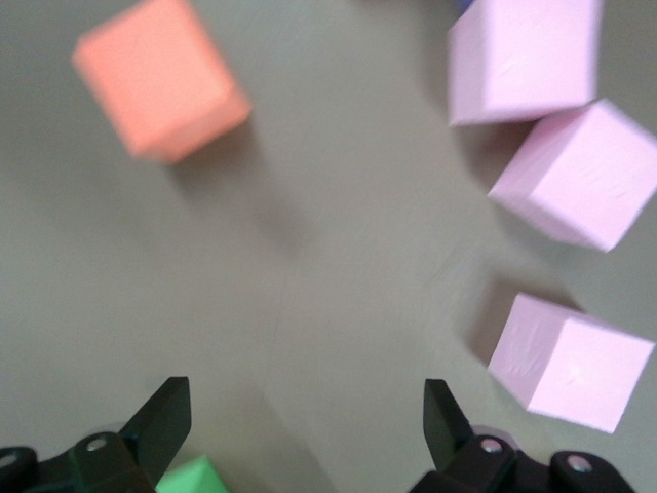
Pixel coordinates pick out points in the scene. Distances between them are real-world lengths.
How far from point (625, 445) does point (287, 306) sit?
29.1 centimetres

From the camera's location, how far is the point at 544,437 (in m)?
0.313

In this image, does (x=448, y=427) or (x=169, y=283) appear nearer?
(x=448, y=427)

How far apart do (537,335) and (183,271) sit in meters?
0.246

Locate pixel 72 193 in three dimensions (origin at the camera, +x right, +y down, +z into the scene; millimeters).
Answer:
(-181, -40, 275)

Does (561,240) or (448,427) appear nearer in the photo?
(448,427)

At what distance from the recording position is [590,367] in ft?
0.791

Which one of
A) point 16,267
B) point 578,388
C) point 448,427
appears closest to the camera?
point 448,427

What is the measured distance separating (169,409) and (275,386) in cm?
17.6

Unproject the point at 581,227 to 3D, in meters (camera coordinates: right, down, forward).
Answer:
(0.144, -0.014, 0.228)

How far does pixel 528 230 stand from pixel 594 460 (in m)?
0.219

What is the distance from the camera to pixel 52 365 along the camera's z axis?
0.294 meters

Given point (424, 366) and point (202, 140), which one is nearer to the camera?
point (202, 140)

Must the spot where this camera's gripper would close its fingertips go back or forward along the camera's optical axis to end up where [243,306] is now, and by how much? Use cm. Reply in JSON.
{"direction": "forward", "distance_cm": 12.6}

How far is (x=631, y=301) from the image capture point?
298mm

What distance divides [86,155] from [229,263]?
12.2 cm

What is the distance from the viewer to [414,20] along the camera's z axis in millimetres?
264

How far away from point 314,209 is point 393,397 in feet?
0.512

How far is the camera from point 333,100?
0.270 metres

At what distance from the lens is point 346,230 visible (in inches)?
11.19

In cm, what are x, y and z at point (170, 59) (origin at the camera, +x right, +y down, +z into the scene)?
(-8.5, -10.1, 20.8)

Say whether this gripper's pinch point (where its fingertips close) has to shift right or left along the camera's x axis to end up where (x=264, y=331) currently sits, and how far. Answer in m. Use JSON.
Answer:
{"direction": "left", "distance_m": 0.039}

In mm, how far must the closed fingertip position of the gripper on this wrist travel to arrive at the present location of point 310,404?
150

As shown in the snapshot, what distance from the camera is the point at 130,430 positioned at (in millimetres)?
116

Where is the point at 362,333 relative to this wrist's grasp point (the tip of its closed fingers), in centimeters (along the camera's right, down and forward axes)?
(3.3, -0.1, 13.2)

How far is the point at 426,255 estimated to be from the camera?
0.946 ft

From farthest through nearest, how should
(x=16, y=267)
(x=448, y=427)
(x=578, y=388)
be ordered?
(x=16, y=267)
(x=578, y=388)
(x=448, y=427)
